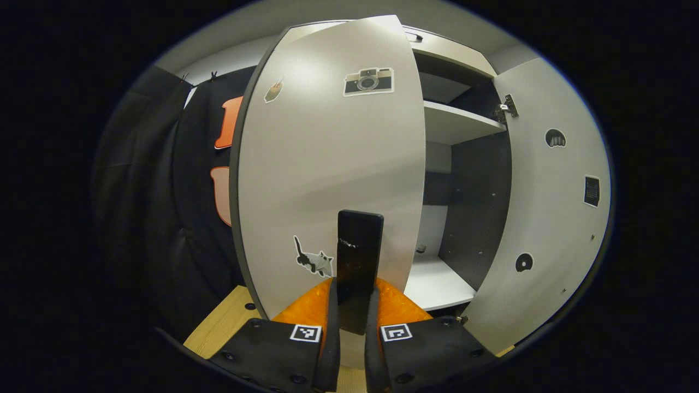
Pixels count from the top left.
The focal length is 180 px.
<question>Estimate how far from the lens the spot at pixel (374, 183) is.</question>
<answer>13.8 cm</answer>
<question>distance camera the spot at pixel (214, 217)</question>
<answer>64.3 cm</answer>
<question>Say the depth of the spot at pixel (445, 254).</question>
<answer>49.0 cm</answer>
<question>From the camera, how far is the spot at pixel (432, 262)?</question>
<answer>49.6 cm</answer>
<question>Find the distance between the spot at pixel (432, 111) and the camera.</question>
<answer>26.0 cm</answer>
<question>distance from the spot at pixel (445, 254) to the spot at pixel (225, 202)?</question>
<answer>89.3 cm</answer>
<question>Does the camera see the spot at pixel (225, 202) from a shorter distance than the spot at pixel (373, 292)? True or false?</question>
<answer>false</answer>
